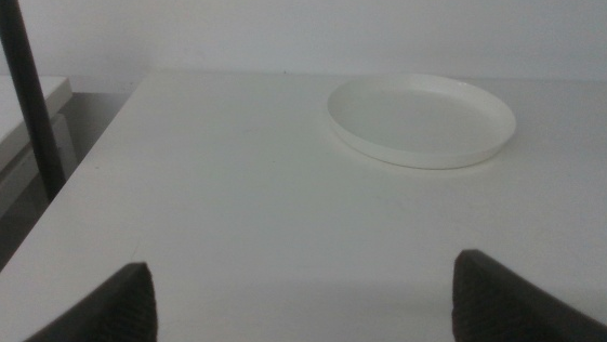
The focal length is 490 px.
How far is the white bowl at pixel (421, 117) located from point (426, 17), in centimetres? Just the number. 13.9
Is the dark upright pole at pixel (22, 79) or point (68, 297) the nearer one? point (68, 297)
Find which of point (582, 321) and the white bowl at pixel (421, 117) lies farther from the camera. white bowl at pixel (421, 117)
